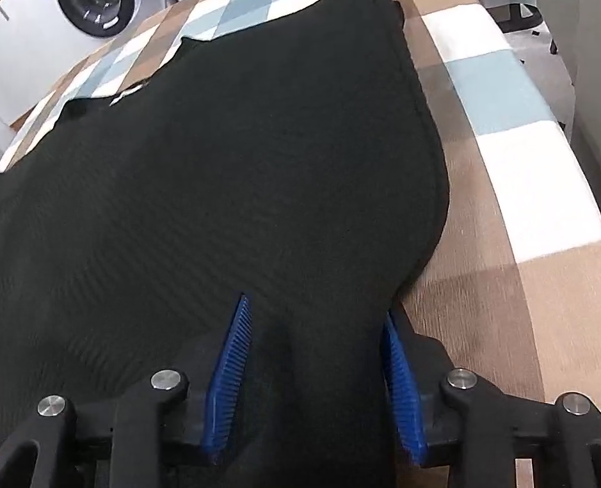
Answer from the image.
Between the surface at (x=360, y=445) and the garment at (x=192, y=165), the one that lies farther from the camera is the garment at (x=192, y=165).
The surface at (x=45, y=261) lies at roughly 23.8 centimeters from the camera.
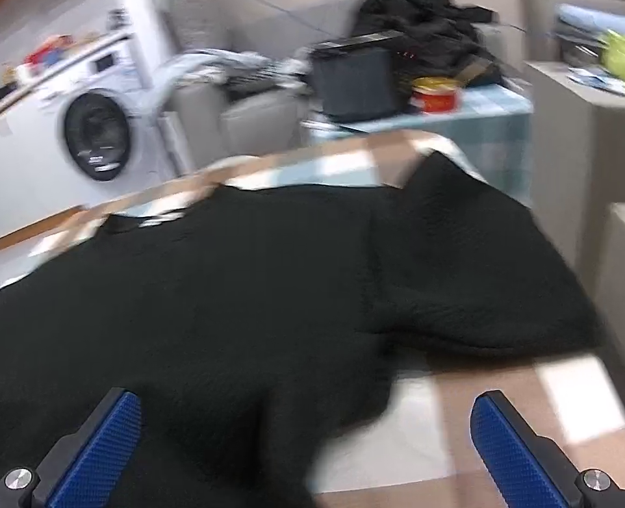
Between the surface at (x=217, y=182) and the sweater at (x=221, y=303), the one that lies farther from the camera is the surface at (x=217, y=182).
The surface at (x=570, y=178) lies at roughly 61.1 centimeters from the camera.
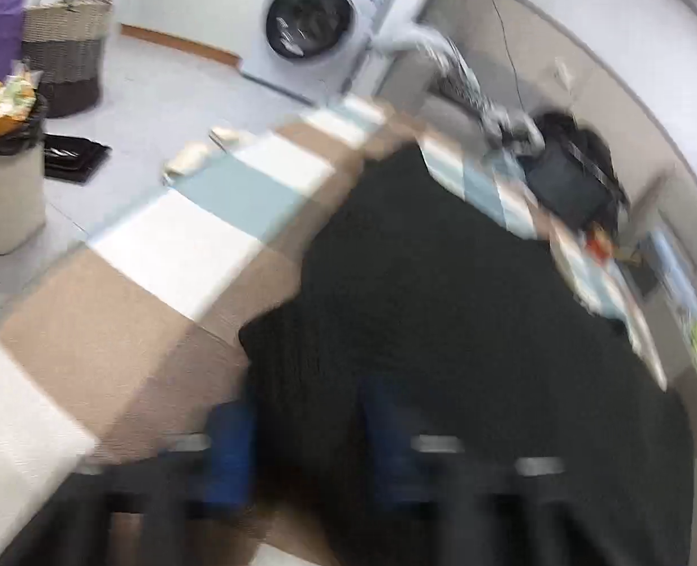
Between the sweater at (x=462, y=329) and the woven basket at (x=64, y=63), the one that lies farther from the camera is the woven basket.
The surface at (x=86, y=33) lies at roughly 77.5 centimeters from the camera.
